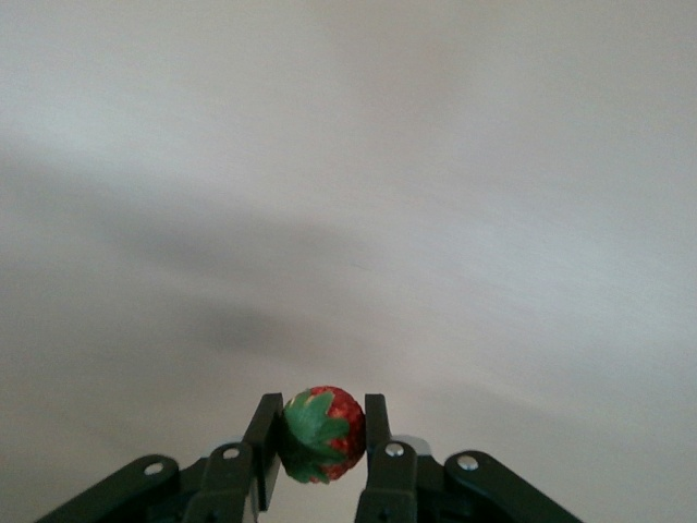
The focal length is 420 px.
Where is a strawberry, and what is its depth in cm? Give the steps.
Position in the image: (322, 435)
Opposite edges: (321, 386), (321, 482)
Size in pixels = 482 - 386 = 96 px
Actual size ~ 3.0 cm
Depth = focal length * actual size / size in pixels = 420 * 3.0 / 96 = 13.1 cm
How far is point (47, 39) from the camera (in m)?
0.280
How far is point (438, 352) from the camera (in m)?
0.272
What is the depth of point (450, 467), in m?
0.108
